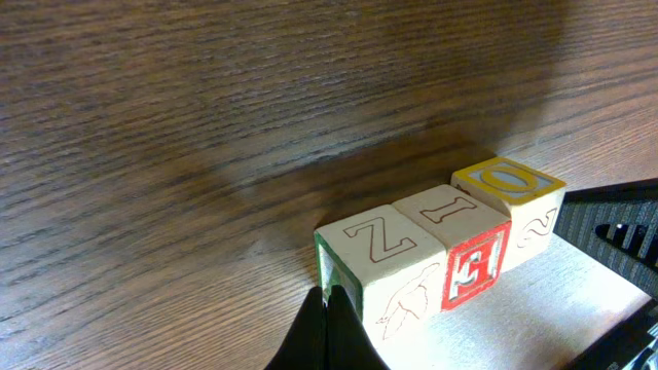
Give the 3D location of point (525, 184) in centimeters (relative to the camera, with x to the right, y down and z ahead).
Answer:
(7.4, -0.1, 12.5)

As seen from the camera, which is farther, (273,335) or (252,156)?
(273,335)

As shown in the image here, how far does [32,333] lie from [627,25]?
0.817ft

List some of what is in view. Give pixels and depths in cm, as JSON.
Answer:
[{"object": "red-faced block", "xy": [475, 269], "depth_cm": 11.5}]

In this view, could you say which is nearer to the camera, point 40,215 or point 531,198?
point 40,215

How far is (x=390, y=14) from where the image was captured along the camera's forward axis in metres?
0.094

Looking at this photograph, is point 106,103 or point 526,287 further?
point 526,287

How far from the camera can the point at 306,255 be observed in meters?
0.116

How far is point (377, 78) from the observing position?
10.0 cm

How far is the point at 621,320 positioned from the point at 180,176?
53.2cm

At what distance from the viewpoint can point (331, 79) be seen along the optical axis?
0.093 meters

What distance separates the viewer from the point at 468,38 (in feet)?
0.364

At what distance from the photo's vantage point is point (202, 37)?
0.074 metres

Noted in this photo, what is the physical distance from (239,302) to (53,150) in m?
0.067

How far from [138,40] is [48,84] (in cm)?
1.9

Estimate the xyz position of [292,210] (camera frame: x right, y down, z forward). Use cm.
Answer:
(-1.2, 0.8, 10.5)

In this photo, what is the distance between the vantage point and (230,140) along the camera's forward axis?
8.7cm

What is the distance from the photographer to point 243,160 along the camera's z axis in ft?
0.298
